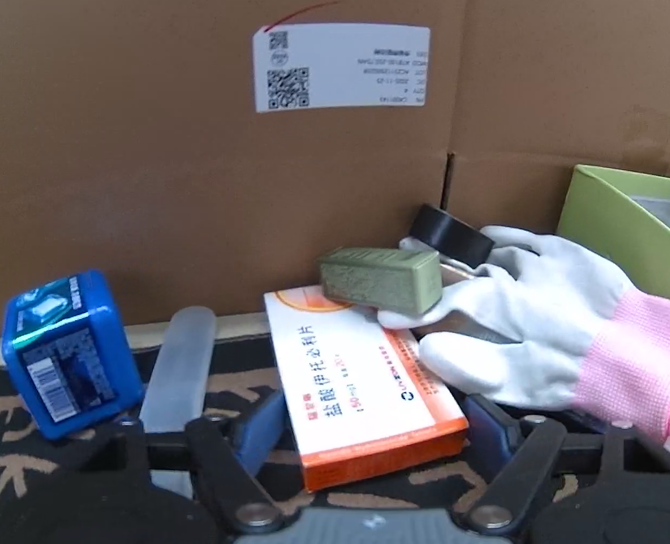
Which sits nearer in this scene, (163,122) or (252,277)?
(163,122)

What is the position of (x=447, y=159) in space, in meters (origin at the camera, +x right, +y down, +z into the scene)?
(0.060, -0.063, 0.207)

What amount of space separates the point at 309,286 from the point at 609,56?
9.30 inches

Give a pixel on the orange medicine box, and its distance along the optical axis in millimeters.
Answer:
(367,379), 159 millimeters

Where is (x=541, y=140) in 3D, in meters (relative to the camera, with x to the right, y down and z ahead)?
(0.120, -0.080, 0.206)

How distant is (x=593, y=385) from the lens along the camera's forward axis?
5.50 inches

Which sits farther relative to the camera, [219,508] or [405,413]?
[405,413]

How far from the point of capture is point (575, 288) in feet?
0.561

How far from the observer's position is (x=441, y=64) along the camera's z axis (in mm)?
172

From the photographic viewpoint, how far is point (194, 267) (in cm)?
20.9

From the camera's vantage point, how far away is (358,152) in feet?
0.631

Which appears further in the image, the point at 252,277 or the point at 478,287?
the point at 252,277

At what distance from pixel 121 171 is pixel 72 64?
0.200ft

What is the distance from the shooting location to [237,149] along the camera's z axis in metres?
0.180

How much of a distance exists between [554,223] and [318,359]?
0.184 metres

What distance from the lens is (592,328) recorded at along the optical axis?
152 millimetres

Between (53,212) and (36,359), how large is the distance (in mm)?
84

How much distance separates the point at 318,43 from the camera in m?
0.159
